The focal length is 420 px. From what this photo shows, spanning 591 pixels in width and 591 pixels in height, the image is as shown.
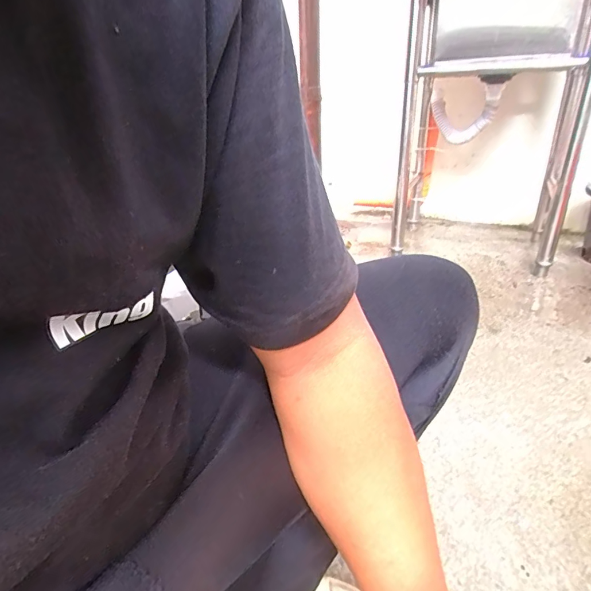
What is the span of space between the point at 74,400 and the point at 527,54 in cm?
143.1

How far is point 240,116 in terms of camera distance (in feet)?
0.678

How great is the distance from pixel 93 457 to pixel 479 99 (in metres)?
1.462

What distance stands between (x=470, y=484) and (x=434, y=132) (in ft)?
4.143

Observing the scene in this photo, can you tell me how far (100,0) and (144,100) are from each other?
0.113ft

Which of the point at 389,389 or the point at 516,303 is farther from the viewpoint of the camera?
the point at 516,303

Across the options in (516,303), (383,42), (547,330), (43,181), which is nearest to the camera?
(43,181)

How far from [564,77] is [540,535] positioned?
1.356m

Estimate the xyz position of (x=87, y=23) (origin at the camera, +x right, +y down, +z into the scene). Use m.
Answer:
(-0.075, -0.098, 0.153)

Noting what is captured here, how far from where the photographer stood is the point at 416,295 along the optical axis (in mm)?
418

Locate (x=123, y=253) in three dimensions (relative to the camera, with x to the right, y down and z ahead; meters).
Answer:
(-0.072, -0.018, 0.179)

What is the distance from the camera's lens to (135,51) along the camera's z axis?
0.166 m

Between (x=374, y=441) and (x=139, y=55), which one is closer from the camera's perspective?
(x=139, y=55)

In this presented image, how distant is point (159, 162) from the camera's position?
18.5cm

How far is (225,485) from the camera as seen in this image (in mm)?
266

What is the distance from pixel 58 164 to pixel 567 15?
134.1cm

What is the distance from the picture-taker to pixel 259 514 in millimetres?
269

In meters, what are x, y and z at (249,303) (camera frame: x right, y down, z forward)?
(-0.027, 0.005, 0.251)

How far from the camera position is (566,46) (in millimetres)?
1118

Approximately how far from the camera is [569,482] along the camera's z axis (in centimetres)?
60.7

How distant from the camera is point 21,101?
0.476 ft

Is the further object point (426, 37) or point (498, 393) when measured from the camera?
point (426, 37)

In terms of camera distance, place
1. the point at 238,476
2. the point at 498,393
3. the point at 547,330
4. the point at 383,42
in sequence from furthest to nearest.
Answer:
the point at 383,42 > the point at 547,330 > the point at 498,393 > the point at 238,476
